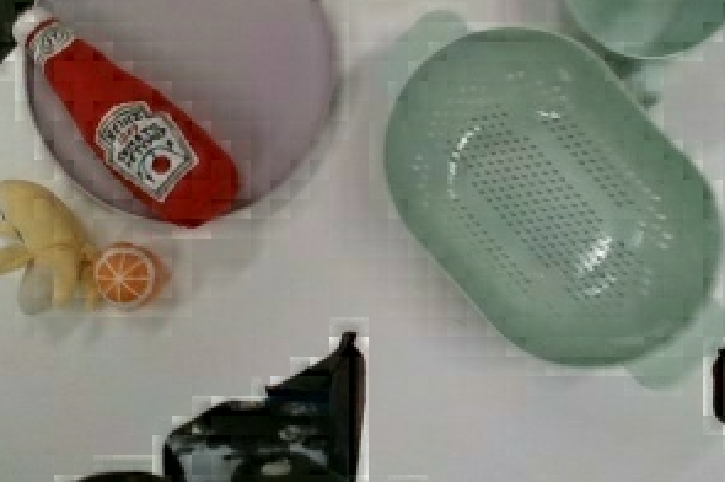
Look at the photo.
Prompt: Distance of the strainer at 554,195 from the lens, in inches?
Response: Approximately 21.0 inches

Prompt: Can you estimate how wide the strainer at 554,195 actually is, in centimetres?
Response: Approximately 17.1 centimetres

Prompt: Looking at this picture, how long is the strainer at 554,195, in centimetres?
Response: Approximately 25.3 centimetres

